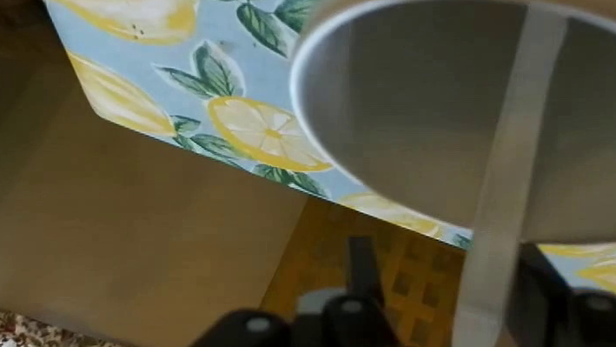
Which is further off, point [160, 328] or the fork seen at [504, 209]? Answer in a sentence.
Answer: In terms of distance to the camera, between point [160, 328] and the fork seen at [504, 209] the larger belongs to point [160, 328].
camera to point [31, 218] longer than camera to point [566, 323]?
Answer: Yes.
Is point [254, 101] more remote from the camera than point [16, 193]?
Answer: No.
